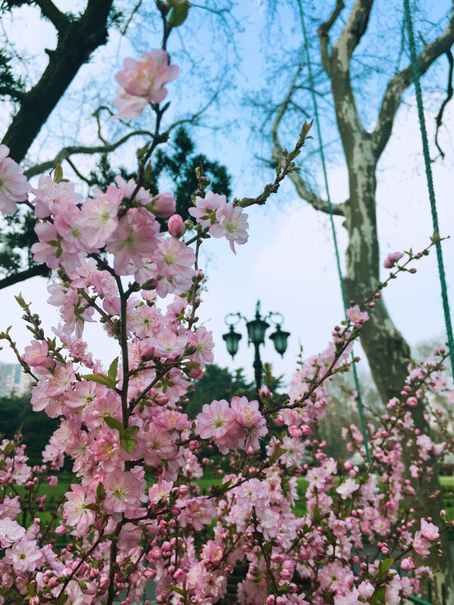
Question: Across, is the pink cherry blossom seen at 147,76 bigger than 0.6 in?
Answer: yes

